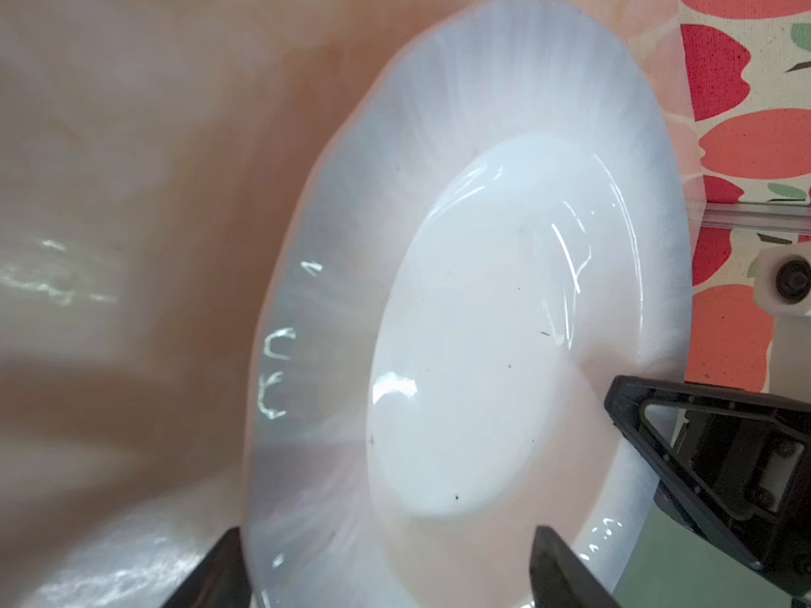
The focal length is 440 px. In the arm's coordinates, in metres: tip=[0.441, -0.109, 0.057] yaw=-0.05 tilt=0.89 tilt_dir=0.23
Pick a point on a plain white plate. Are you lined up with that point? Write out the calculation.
Plain white plate: pixel (482, 278)
Where the gripper would land, going straight down: (344, 513)
Offset right in the image: about 0.074 m
Offset up in the image: about 0.039 m
Image right, in the arm's axes = (cos(yaw), sin(yaw)) = (cos(-0.05), sin(-0.05)) = (0.999, -0.050)
Image up, in the arm's axes = (-sin(yaw), cos(yaw)) = (0.050, 0.999)
Move = offset right * image right + offset up * image up = 0.074 * (0.999, -0.050) + 0.039 * (0.050, 0.999) = (0.076, 0.035) m
New position = tip + move = (0.441, -0.109) + (0.076, 0.035) = (0.517, -0.074) m
Distance to move = sqrt(0.076^2 + 0.035^2) = 0.084 m
Lined up (within 0.02 m)? 0.084 >= 0.02, so no
